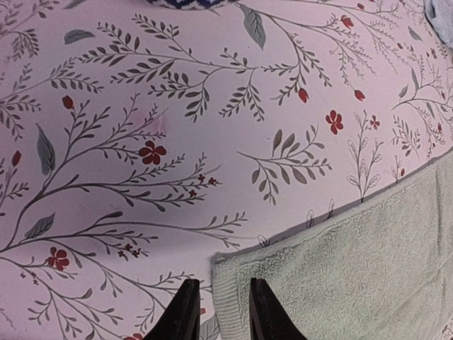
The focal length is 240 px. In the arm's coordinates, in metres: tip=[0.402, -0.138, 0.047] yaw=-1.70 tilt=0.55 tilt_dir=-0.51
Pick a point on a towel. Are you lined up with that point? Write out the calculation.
Towel: pixel (354, 269)
Where the gripper would land: (208, 258)
Error right in the picture ≈ 0.115 m
Error up in the picture ≈ -0.025 m
Picture right, in the arm's axes = (cos(yaw), sin(yaw)) = (cos(-1.70), sin(-1.70)) = (-0.129, -0.992)
Picture up, in the arm's axes = (-sin(yaw), cos(yaw)) = (0.992, -0.129)
Move = error right × picture right + error up × picture up = 0.115 × (-0.129, -0.992) + (-0.025) × (0.992, -0.129) = (-0.040, -0.111) m
Target = tip + move = (0.402, -0.138) + (-0.040, -0.111) = (0.362, -0.249) m
Distance to move = √((-0.040)² + (-0.111)²) = 0.118 m
Lined up (within 0.02 m)? 0.118 ≥ 0.02, so no
